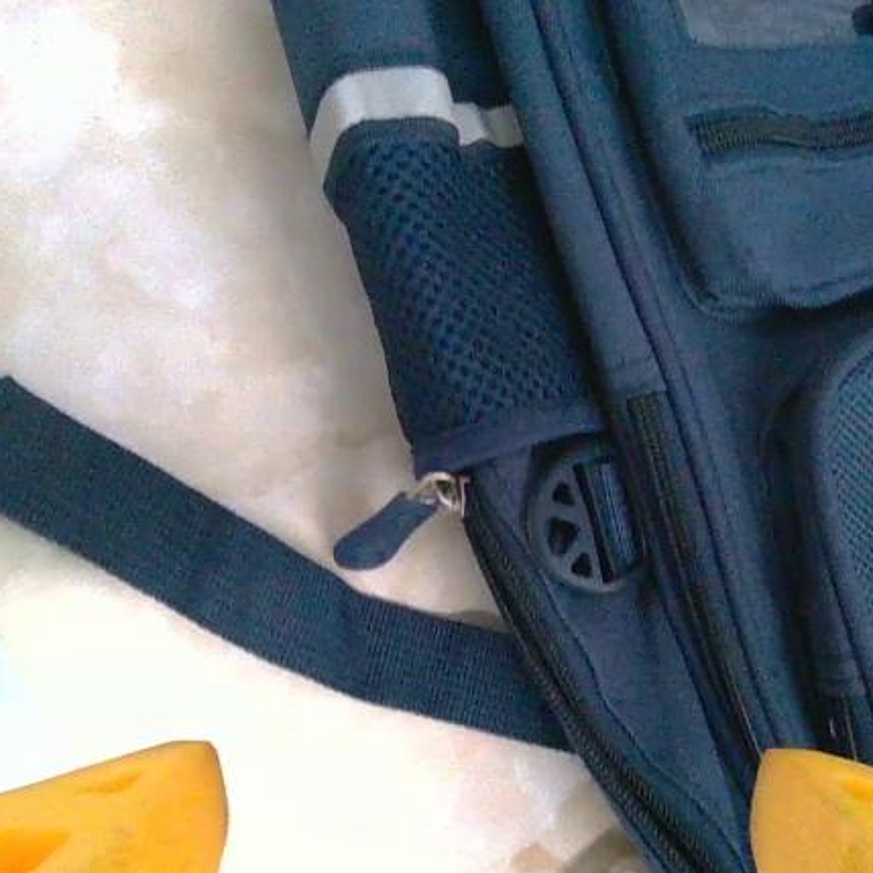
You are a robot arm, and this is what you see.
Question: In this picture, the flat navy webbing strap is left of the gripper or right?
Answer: From what I can see, left.

